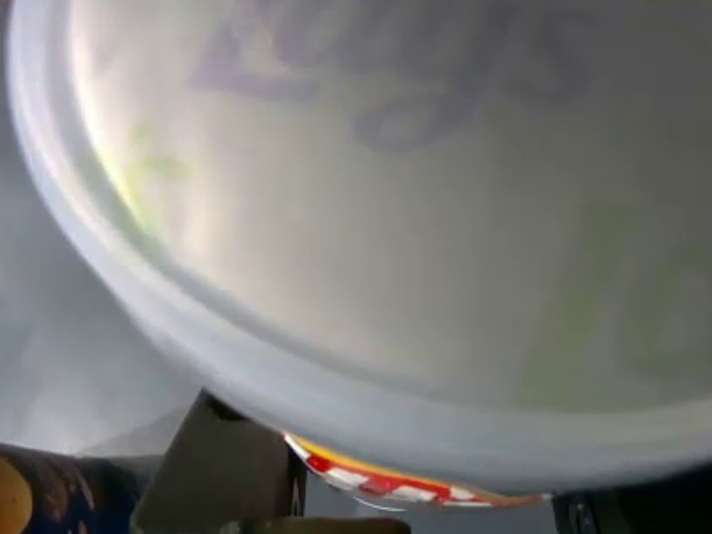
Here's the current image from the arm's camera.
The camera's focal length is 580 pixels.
For the surface at (25, 508) versus the surface at (83, 435), closer to the camera is the surface at (25, 508).
In this photo, of the surface at (22, 522) and the surface at (57, 412), the one closer to the camera is the surface at (22, 522).
In camera coordinates, the surface at (105, 405) has a depth of 24.4 cm.
The surface at (147, 416) has a depth from the camera of 24.1 cm.
The camera sees the surface at (145, 407) at a depth of 24.2 cm.
In the real scene, the surface at (22, 522) and the surface at (145, 407) are separated by 9.0 cm, point to point.
